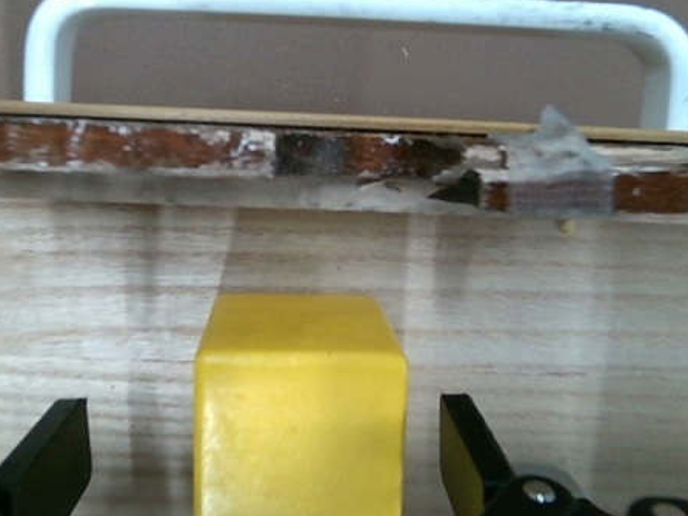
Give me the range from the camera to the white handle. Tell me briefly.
About 147 millimetres from the camera.

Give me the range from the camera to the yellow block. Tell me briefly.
About 134 millimetres from the camera.

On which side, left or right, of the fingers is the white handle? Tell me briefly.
Right!

